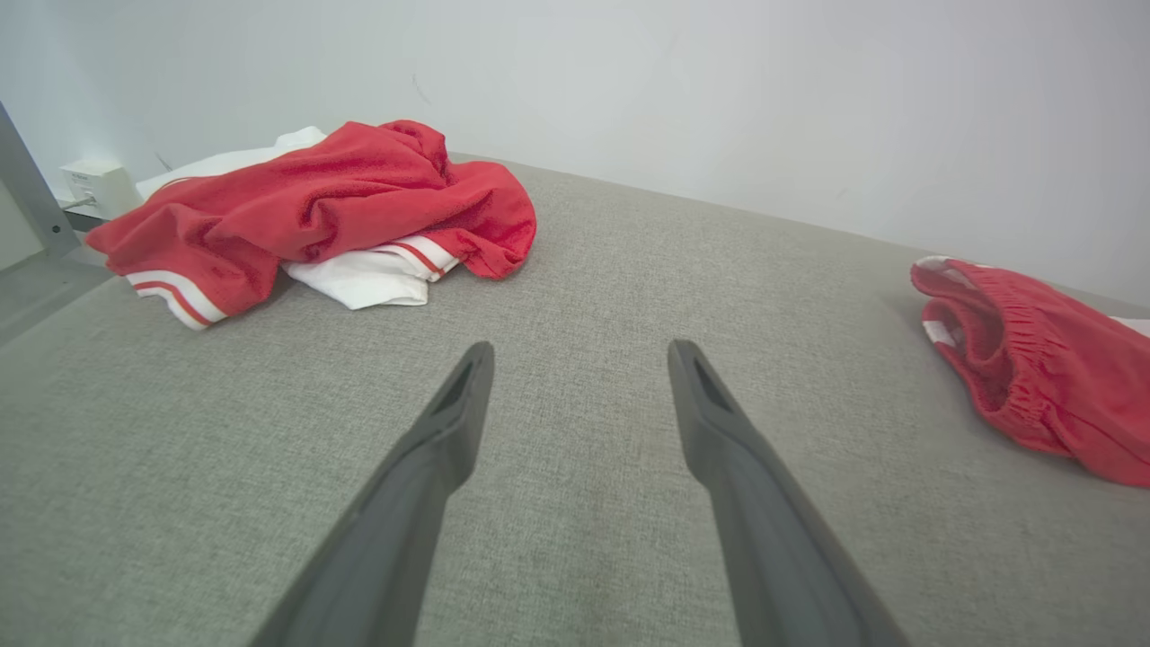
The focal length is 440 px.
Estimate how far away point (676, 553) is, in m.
0.164
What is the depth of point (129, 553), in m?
0.144
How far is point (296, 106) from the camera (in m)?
0.605
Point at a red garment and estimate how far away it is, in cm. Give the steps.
Pixel: (365, 190)
Opposite edges: (104, 252), (519, 185)
Size in pixels = √((519 - 104)² + (252 - 185)²) = 420 px
Real size ≈ 22.6 cm
Depth = focal length × real size / size in pixels = 440 × 22.6 / 420 = 23.7 cm
